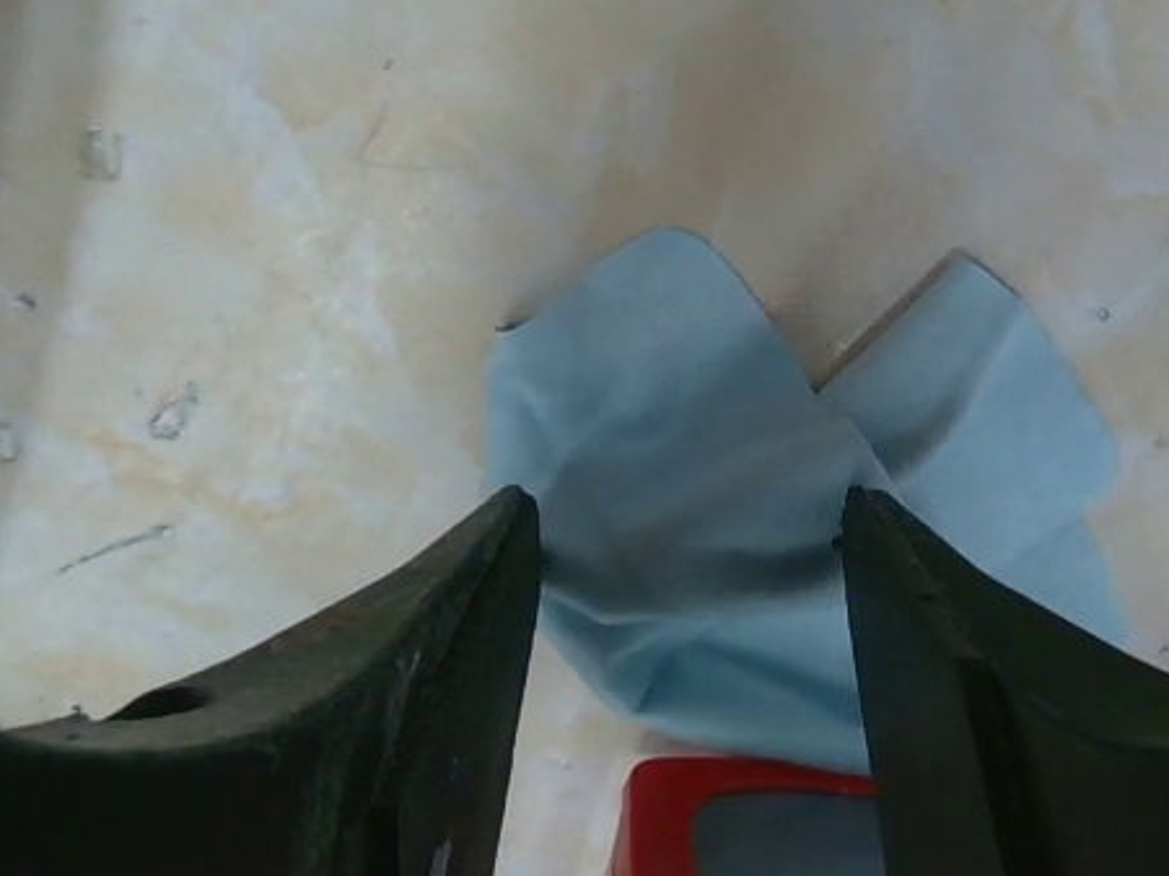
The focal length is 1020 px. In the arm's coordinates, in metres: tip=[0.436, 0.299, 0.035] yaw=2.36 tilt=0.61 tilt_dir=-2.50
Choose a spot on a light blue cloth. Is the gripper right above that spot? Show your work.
Light blue cloth: pixel (675, 444)
Spot straight below the gripper: (694, 494)
Error right in the picture ≈ -0.003 m
Error up in the picture ≈ 0.007 m
Picture right, in the arm's axes = (cos(yaw), sin(yaw)) = (cos(2.36), sin(2.36)) = (-0.710, 0.704)
Picture up, in the arm's axes = (-sin(yaw), cos(yaw)) = (-0.704, -0.710)
Move = error right · picture right + error up · picture up = -0.003 · (-0.710, 0.704) + 0.007 · (-0.704, -0.710) = (-0.003, -0.007) m
Target = tip + move = (0.436, 0.299) + (-0.003, -0.007) = (0.433, 0.292) m
Length of the move = √((-0.003)² + (-0.007)²) = 0.008 m
Lined up (within 0.02 m)? 0.008 < 0.02, so yes
